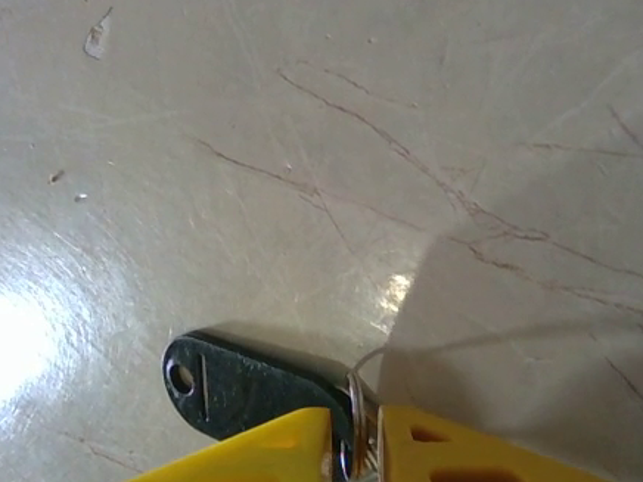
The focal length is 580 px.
The distance from the camera to the spot at <257, 236> is 10.6 centimeters.
The distance from the camera to the spot at <193, 170> is 11.0 centimeters.
The spot at <151, 143> has a depth from the camera of 11.4 centimeters.
In camera coordinates, the spot at <581, 338> has a depth of 7.9 centimeters.
The camera's distance to the spot at <78, 161> comes out to 12.7 centimeters.
The estimated depth of the spot at <391, 311> from the camera is 9.5 centimeters.
The direct distance between the spot at <232, 432> and the spot at <391, 311> works out to 4.7 centimeters.
